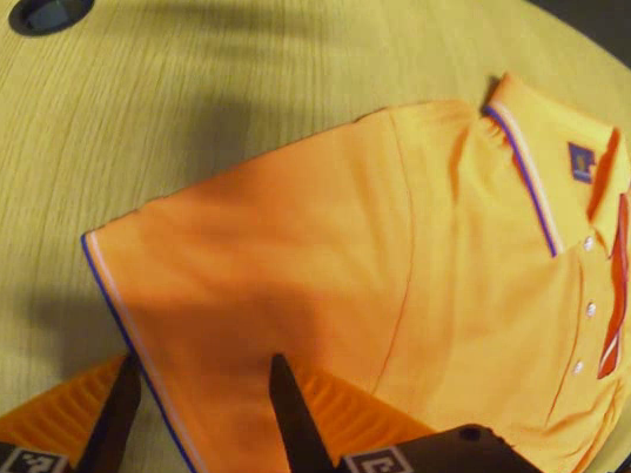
Please report the distance between the lens and the orange short-sleeved polo shirt at (389, 268). (in mm) 175 millimeters.
Would you say the pale wooden tabletop at (13, 173) sits under 300 millimeters away from the camera? Yep.
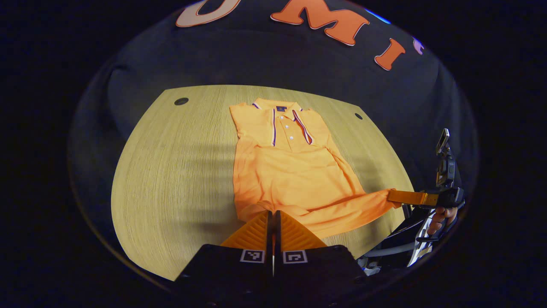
Please report the distance between the lens and the pale wood-grain worktop at (171, 171). (in mm) 242 millimeters.
Would you say pixel (182, 219) sits under 400 millimeters away from the camera? Yep.
